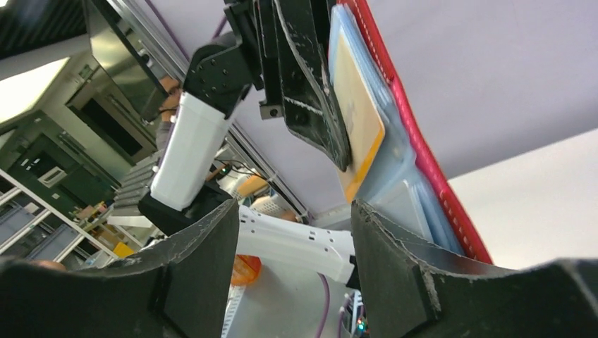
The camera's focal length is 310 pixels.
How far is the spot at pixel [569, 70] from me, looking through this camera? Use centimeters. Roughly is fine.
The depth is 52 centimeters.
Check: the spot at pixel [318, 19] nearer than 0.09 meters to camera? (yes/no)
no
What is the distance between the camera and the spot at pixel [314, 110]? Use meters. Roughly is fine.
Maybe 0.20 meters.
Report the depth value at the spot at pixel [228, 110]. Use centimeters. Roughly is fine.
Somewhere near 34 centimeters.
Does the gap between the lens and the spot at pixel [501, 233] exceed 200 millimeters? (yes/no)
yes
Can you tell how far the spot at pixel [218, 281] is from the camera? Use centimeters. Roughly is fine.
About 11 centimeters from the camera.
